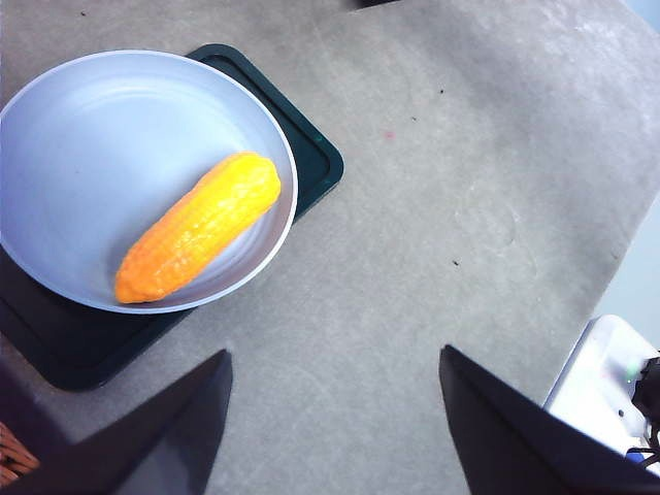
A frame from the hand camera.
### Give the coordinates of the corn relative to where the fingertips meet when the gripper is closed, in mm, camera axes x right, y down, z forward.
[-88, -42, 169]

